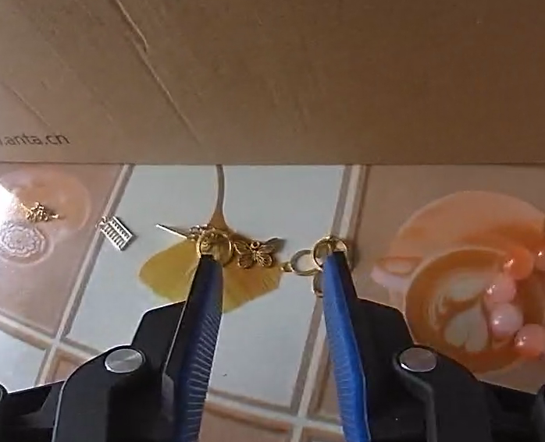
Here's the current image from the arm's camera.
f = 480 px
[request] Where along the depth axis is the spot at pixel x=144, y=11, counting from the camera? Answer in a sentence.
[reply] Measured from the camera, the spot at pixel x=144, y=11 is 12.1 cm away.
[request] What's the z-distance of the spot at pixel x=470, y=126 from the camera? Answer in a sentence.
[reply] The distance between the lens and the spot at pixel x=470, y=126 is 14.6 cm.
[request] What depth would a depth sensor at the camera report for the spot at pixel x=155, y=140? Answer in a sentence.
[reply] From the viewpoint of this photo, the spot at pixel x=155, y=140 is 18.4 cm away.
[request] The spot at pixel x=58, y=103 — depth? Answer in a sentence.
[reply] The photo places the spot at pixel x=58, y=103 at a depth of 17.2 cm.
[request] How far back is the spot at pixel x=208, y=132 relative to the spot at pixel x=151, y=67, as seen by the camera? Answer in a sentence.
[reply] The distance from the camera to the spot at pixel x=208, y=132 exceeds that to the spot at pixel x=151, y=67 by 2.9 cm.
[request] What depth would a depth sensor at the camera report for the spot at pixel x=79, y=251? Answer in a sentence.
[reply] The camera sees the spot at pixel x=79, y=251 at a depth of 18.8 cm.
[request] Using depth, how far is the spot at pixel x=79, y=251 from the spot at pixel x=58, y=103? Answer in a sentence.
[reply] The spot at pixel x=79, y=251 and the spot at pixel x=58, y=103 sit about 6.0 cm from each other.
